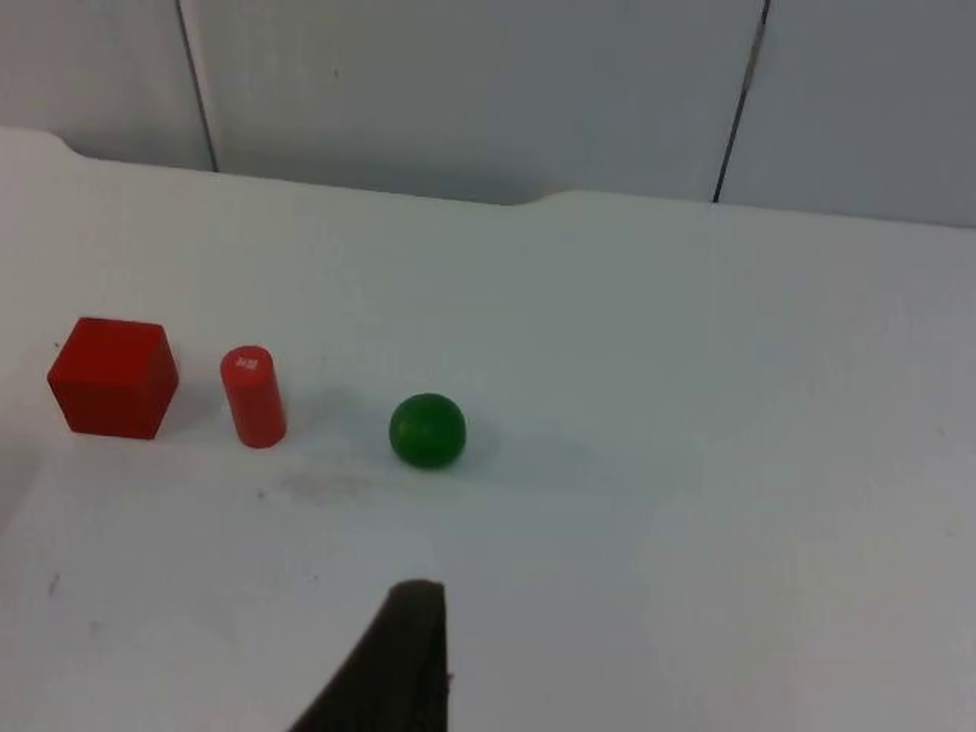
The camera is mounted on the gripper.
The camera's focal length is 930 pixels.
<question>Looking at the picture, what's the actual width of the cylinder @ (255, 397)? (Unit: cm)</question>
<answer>Roughly 2.8 cm.</answer>
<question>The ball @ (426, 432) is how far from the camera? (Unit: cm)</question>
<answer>Close to 52.4 cm.</answer>
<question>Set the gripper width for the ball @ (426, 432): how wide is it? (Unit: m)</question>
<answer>My estimate is 0.044 m.</answer>
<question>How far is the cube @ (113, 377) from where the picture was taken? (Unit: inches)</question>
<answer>I'd say 20.5 in.</answer>
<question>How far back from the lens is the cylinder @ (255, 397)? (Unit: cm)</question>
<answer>Roughly 51.9 cm from the viewpoint.</answer>
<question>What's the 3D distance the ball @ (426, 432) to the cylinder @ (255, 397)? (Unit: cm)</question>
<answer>About 9.7 cm, straight-line.</answer>
